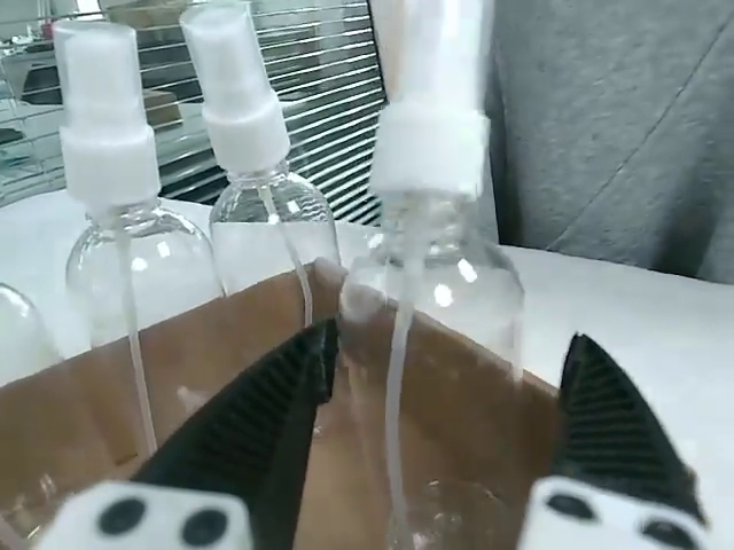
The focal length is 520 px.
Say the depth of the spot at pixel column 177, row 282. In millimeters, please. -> 160 mm
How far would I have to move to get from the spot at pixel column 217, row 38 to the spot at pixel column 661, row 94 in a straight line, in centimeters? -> 20.3 cm
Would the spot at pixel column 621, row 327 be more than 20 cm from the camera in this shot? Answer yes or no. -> yes
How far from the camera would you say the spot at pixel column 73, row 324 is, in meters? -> 0.307 m
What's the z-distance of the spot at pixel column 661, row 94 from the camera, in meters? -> 0.242 m
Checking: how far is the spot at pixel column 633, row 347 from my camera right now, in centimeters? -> 23.1 cm
